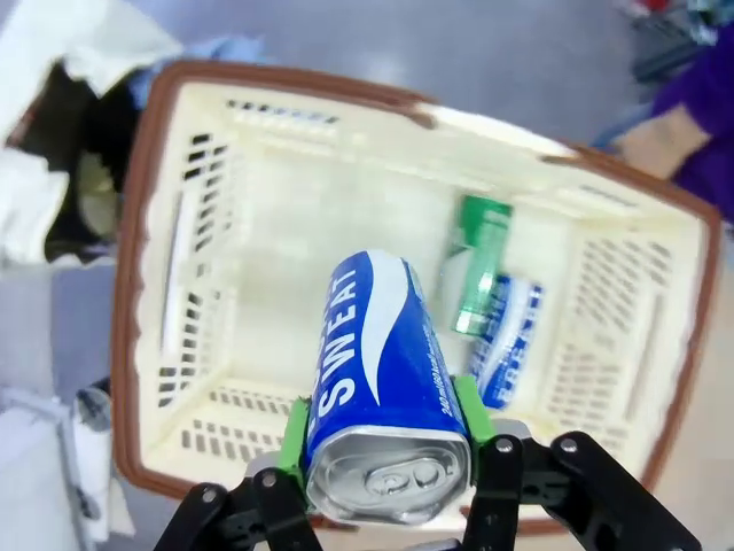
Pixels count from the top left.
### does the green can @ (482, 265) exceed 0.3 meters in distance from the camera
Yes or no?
Yes.

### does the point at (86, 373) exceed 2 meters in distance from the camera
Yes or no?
No.

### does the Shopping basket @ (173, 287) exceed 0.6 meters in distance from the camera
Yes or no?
No.

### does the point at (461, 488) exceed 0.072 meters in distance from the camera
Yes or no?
Yes.

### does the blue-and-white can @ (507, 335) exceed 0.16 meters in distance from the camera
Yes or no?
Yes.

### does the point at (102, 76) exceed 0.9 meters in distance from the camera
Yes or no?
No.

